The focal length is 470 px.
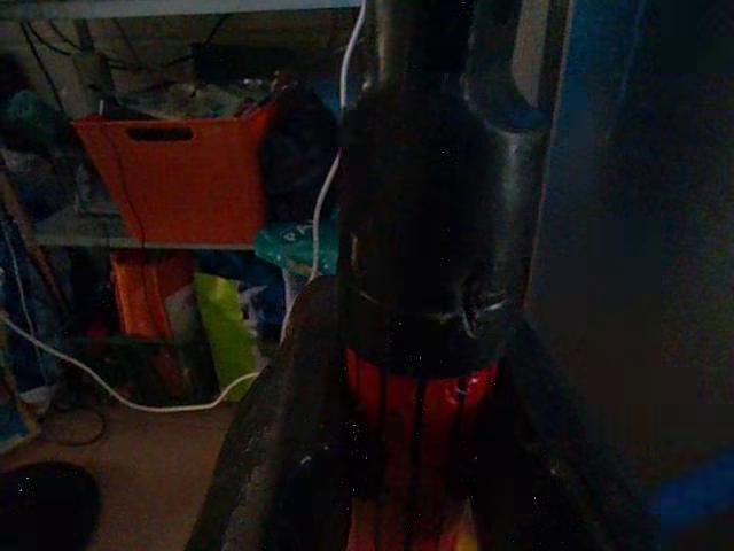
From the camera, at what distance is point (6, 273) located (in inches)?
35.03

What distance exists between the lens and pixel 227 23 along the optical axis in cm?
89.8

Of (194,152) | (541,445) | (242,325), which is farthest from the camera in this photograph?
(242,325)

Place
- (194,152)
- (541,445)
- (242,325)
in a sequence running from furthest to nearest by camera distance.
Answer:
1. (242,325)
2. (194,152)
3. (541,445)

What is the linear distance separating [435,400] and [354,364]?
0.01 metres

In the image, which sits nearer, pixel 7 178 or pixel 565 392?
pixel 565 392

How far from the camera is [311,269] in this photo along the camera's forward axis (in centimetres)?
69.1

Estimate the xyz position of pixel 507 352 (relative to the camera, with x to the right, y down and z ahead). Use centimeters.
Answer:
(2.0, 1.1, 6.6)

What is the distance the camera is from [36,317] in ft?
3.07

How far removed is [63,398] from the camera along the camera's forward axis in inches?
39.52

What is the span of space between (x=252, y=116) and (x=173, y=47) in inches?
16.51

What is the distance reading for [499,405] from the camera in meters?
0.06

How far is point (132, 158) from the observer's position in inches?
27.12

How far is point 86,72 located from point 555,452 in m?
1.00

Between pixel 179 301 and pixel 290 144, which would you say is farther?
pixel 179 301

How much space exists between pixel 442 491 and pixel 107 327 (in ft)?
3.32

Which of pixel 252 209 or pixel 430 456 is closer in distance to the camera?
pixel 430 456

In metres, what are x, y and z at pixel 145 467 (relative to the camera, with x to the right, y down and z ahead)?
(-0.426, 0.363, 0.880)

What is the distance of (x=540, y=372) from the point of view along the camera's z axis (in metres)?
0.06

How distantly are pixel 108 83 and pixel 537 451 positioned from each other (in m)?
1.00

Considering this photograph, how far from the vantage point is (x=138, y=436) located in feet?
3.09

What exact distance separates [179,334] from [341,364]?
0.88 metres

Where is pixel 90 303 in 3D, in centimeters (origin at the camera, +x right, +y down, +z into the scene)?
(-59.8, 5.9, 99.1)
